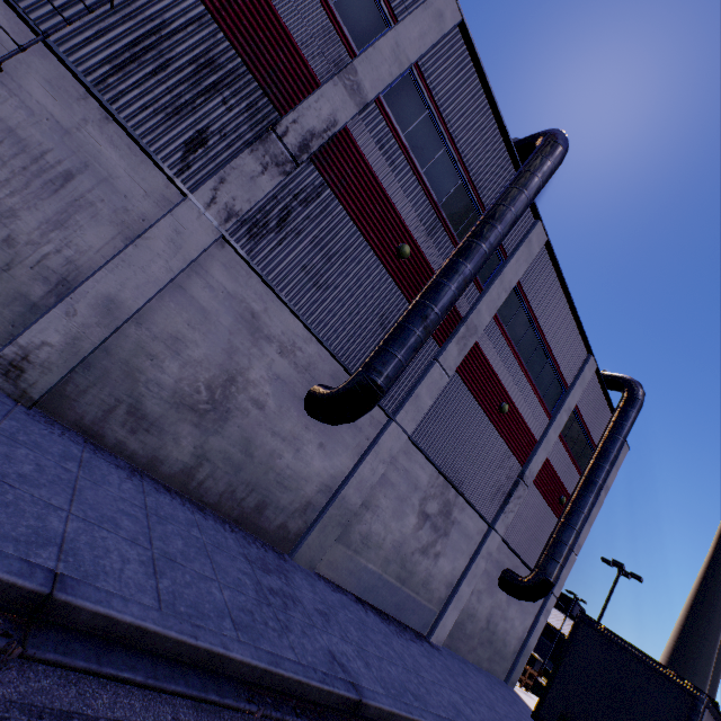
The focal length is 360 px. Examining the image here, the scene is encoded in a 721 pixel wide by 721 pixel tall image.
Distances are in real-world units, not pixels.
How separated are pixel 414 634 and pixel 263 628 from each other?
9.67 meters

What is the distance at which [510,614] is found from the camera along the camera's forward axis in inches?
689

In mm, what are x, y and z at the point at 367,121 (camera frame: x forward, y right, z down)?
(9703, 197, -6443)

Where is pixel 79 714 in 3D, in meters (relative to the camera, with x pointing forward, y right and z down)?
(2.89, -2.25, 2.84)

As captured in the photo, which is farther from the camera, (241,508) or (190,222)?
(241,508)

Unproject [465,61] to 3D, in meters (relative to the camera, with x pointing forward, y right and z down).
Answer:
(11.33, 3.31, -9.40)

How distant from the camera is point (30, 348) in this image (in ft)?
21.0

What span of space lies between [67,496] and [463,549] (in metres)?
14.0

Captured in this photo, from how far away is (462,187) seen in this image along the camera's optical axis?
39.8 feet

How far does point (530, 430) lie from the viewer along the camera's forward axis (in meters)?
16.3

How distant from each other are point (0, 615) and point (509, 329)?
1513cm

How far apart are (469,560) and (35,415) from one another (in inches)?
601

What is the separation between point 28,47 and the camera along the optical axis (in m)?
5.84

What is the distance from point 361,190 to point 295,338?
4441 millimetres

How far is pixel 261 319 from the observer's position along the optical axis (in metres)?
8.82

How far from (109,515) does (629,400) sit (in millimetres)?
21696

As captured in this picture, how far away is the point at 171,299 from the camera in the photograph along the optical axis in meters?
7.69

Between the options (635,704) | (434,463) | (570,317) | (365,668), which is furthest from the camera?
(570,317)

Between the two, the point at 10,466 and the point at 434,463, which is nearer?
the point at 10,466

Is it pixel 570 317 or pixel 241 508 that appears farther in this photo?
pixel 570 317

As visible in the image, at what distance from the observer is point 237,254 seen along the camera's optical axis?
8289 millimetres

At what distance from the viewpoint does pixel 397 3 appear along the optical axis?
31.9 feet

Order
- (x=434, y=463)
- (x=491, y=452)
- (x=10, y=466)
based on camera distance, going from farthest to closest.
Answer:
(x=491, y=452), (x=434, y=463), (x=10, y=466)
